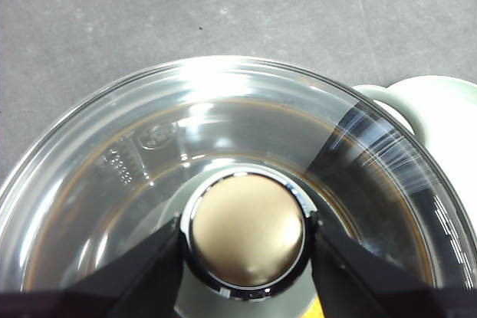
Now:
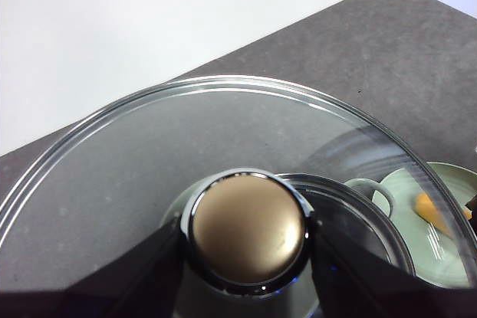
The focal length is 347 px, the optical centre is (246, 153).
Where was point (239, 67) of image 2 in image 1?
out of view
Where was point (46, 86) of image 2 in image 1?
out of view
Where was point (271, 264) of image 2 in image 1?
moved
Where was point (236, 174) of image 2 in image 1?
moved
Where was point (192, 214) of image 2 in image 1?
moved
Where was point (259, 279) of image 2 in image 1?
moved
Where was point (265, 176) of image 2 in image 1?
moved
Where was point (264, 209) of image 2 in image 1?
moved
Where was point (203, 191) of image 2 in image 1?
moved
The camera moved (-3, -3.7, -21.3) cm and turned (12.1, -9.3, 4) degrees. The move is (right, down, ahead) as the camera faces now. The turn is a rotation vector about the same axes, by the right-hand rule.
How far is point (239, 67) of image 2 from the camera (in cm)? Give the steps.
Match in image 1: out of view, so can't triangulate
Depth by eye ≈ 80.6 cm
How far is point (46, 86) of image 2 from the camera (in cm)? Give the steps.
Match in image 1: out of view, so can't triangulate
Depth by eye ≈ 63.3 cm
